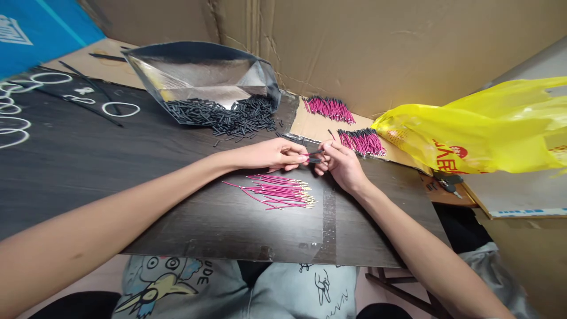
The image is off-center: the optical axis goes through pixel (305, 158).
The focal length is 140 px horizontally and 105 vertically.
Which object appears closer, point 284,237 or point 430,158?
point 284,237

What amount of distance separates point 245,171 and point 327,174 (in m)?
0.16

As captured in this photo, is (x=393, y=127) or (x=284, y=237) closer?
(x=284, y=237)

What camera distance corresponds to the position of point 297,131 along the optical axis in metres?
0.34

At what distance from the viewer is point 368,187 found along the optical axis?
0.23m

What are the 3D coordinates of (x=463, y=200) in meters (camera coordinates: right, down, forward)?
(0.447, 0.158, 0.396)

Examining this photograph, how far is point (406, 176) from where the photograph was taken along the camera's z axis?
0.36 meters

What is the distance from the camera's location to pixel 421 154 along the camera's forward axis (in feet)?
1.21

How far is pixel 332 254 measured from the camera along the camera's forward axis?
20.9 cm

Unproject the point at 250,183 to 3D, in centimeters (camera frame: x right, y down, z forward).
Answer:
(-9.3, 5.7, 23.7)

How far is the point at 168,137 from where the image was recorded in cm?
24.8

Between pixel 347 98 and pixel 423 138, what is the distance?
10.17 inches

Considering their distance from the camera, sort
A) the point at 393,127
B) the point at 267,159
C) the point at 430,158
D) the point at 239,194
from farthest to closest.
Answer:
the point at 393,127, the point at 430,158, the point at 239,194, the point at 267,159

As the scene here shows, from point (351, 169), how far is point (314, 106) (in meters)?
0.29

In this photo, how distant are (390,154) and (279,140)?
315 mm

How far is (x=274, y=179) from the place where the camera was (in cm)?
25.4

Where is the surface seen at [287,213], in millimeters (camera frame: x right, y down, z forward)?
(-29, 118, 226)

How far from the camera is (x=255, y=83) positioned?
317 mm

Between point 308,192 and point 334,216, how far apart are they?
0.07 metres

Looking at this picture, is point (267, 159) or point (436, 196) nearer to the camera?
point (267, 159)

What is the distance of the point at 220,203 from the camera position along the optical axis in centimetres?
20.8

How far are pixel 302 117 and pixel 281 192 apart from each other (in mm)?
262

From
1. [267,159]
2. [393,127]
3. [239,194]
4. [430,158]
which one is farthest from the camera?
[393,127]
